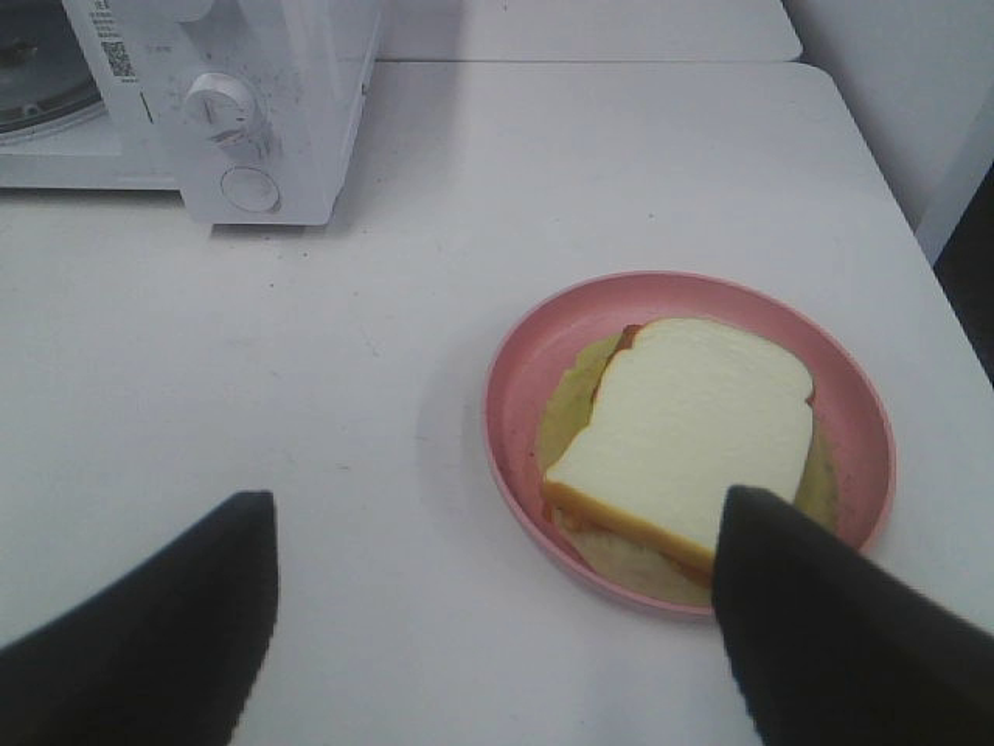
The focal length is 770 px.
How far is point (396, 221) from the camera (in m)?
0.550
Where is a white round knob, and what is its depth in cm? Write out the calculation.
Pixel: (219, 101)
Edges: (202, 127), (243, 83)
Span in the image = sqrt((243 - 202)**2 + (127 - 83)**2) = 60 px
True span ~ 3.5 cm
Distance = focal length * true span / span in the image = 770 * 3.5 / 60 = 44.9 cm
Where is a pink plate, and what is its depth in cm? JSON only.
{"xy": [587, 311], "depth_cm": 46.5}
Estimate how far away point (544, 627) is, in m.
0.356
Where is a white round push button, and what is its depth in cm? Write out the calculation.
Pixel: (250, 190)
Edges: (222, 189), (278, 189)
Span in the image = 278 - 222 = 56 px
True span ~ 3.6 cm
Distance = focal length * true span / span in the image = 770 * 3.6 / 56 = 49.5 cm
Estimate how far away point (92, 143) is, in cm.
49.4
